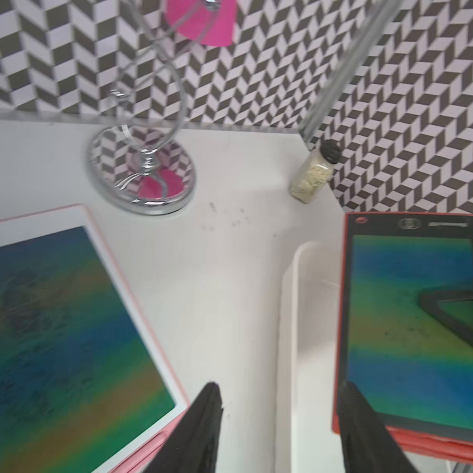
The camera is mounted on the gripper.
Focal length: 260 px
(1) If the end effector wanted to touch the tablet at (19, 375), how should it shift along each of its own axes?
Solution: 22.5 cm left, then 11.9 cm down, then 10.7 cm forward.
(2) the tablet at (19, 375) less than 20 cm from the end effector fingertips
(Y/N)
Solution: N.
